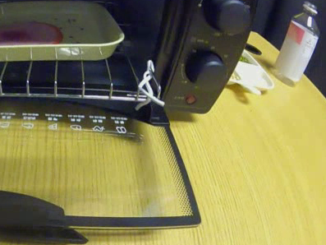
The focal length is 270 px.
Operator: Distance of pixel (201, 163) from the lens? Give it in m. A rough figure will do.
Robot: 0.27 metres
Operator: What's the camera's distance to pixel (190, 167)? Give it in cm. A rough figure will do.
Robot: 26 centimetres
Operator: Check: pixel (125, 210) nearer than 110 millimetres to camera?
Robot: no
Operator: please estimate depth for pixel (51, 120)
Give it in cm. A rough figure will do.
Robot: 25 centimetres
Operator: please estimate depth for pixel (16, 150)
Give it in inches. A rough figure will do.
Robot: 8 inches
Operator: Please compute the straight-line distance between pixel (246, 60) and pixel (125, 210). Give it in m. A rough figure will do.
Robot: 0.42 metres
